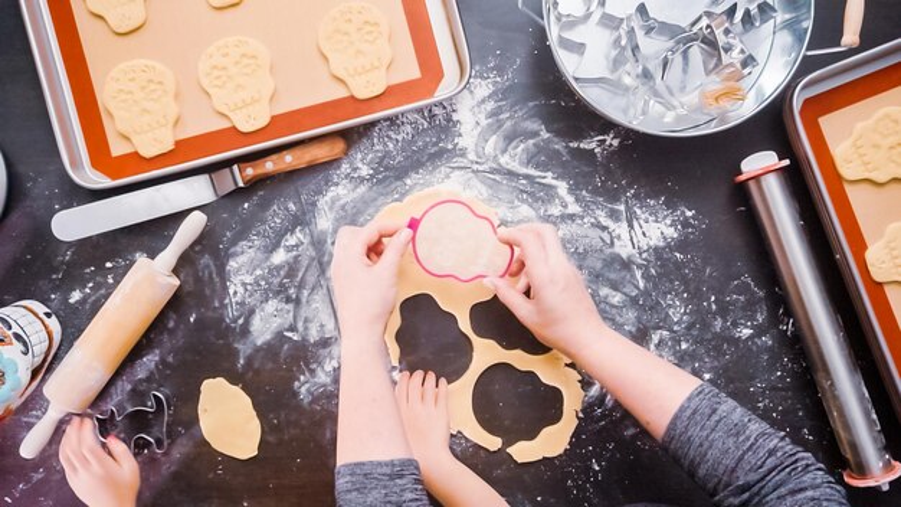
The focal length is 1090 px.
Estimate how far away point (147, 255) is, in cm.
107.9
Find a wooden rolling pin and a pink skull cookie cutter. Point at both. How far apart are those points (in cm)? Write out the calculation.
Wooden rolling pin: pixel (111, 336), depth ~ 103.9 cm
Pink skull cookie cutter: pixel (458, 242), depth ~ 107.4 cm
Difference across the image ~ 34.2 cm
Depth difference = 107.4 - 103.9 = 3.5 cm
Straight-line distance = sqrt(difference across the image**2 + depth difference**2) = sqrt(34.2**2 + 3.5**2) = 34.4 cm
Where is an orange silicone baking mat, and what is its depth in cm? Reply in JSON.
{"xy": [858, 196], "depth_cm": 106.7}
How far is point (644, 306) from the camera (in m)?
1.081
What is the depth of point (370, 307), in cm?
100.9
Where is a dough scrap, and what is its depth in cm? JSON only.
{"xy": [481, 347], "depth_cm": 108.1}
